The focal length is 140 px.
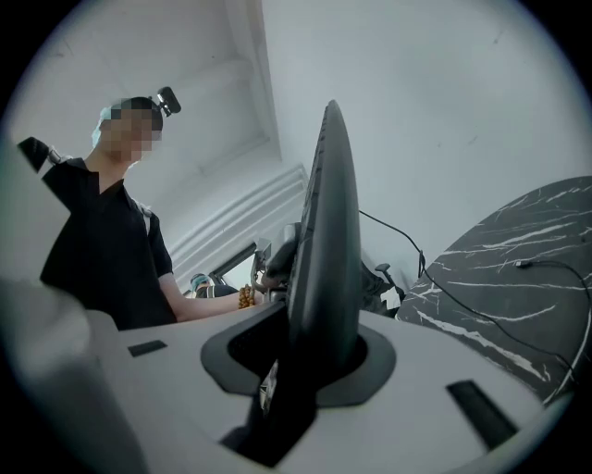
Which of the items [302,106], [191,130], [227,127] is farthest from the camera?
[227,127]

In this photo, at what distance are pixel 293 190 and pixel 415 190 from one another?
61.73 inches

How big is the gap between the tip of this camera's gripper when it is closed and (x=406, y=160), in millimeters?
863

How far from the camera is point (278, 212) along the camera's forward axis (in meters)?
1.994

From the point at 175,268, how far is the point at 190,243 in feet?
1.693

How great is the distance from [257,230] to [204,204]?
1008 mm

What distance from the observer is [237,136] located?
1925 mm

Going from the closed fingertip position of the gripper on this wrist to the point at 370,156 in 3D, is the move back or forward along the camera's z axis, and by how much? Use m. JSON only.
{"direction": "forward", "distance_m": 0.652}

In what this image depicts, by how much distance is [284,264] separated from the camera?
17.4cm

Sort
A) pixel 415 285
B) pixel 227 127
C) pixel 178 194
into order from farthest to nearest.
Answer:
pixel 178 194 → pixel 227 127 → pixel 415 285

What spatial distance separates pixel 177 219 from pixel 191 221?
1.073 ft

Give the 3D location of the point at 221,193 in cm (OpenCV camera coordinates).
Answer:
(-120.2, -64.9, 198.3)

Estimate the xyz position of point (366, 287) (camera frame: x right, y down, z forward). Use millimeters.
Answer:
(671, 512, 1255)

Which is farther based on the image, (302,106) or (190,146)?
(190,146)

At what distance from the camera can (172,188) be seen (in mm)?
1880

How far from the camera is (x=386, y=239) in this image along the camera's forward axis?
1113 millimetres

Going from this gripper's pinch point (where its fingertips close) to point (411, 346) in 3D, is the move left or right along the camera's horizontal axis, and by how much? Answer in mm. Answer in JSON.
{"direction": "right", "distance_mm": 60}

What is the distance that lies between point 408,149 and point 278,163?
6.093 feet

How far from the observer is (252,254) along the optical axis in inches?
83.17

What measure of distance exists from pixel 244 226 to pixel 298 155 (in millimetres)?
1168

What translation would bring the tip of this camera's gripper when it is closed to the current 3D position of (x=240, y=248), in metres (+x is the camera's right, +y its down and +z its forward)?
(-0.865, 0.145, 1.923)

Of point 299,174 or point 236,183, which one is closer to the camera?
point 299,174

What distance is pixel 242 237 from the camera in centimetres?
190.8

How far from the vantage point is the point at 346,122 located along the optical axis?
722 millimetres

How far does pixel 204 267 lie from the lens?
1.899m

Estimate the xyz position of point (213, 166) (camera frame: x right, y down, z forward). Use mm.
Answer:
(-1474, -1199, 2062)
